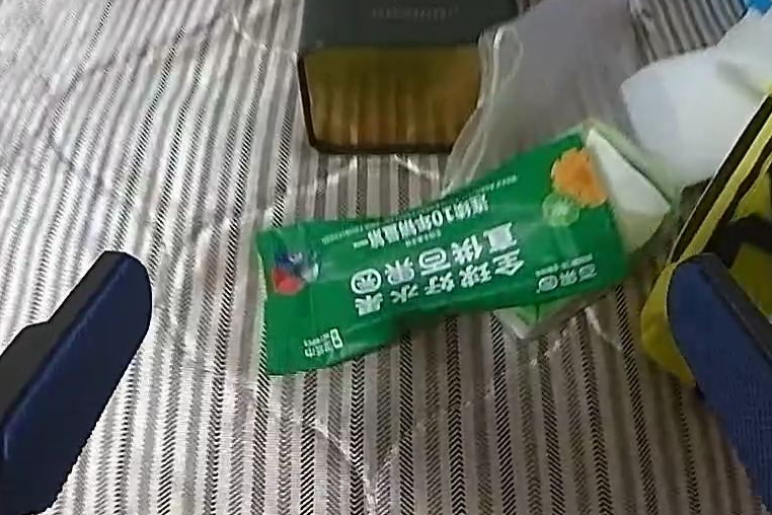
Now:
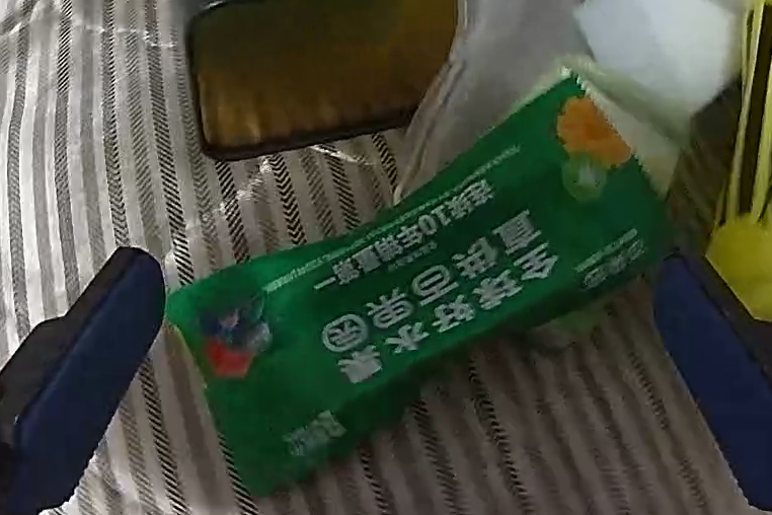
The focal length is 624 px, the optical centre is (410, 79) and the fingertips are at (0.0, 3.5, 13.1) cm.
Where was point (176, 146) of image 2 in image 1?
[295, 137]
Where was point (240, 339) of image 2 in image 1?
[298, 271]
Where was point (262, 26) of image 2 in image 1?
[353, 67]
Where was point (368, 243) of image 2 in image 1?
[394, 223]
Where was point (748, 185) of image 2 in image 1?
[683, 246]
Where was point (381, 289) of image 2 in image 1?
[397, 257]
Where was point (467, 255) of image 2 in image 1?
[461, 246]
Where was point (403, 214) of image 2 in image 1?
[424, 208]
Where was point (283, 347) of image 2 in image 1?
[323, 281]
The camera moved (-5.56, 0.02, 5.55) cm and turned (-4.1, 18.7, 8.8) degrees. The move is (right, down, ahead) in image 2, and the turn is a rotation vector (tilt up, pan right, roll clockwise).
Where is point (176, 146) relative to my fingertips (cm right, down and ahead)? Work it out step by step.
In image 1: (295, 137)
Lens distortion: too large to triangulate
Depth ≈ 17.4 cm
Right of the camera ≈ -6.9 cm
Down from the camera ≈ 2.0 cm
From the fingertips = (right, down, depth) - fingertips = (-6.9, 2.0, 17.4) - (0.0, 3.5, 13.1) = (-6.9, -1.5, 4.3) cm
If I closed now, would that point be between the fingertips? no
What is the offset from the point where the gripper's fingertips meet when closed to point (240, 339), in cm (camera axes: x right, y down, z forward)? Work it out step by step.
In image 1: (298, 271)
Lens distortion: significant, but it mostly cancels in the depth
With the camera's turn undone = (298, 271) rotated by (4.1, -18.7, -8.8) degrees = (104, 274)
Shift in x = 104 - 240 = -136 px
Pixels from centre = 104 - 410 = -306 px
Depth = (focal length × move right - pixels from centre × move ahead) / shift = (624 × (-5.56) - (-306) × 5.55) / (-136) = (-3469.44 - (-1698.3)) / (-136) = -1771.14 / (-136) = 13.0 cm
Right of the camera ≈ -3.9 cm
Down from the camera ≈ 5.9 cm
From the fingertips = (right, down, depth) - fingertips = (-3.9, 5.9, 13.0) - (0.0, 3.5, 13.1) = (-3.9, 2.4, -0.1) cm
If I closed now, would that point be between the fingertips? no
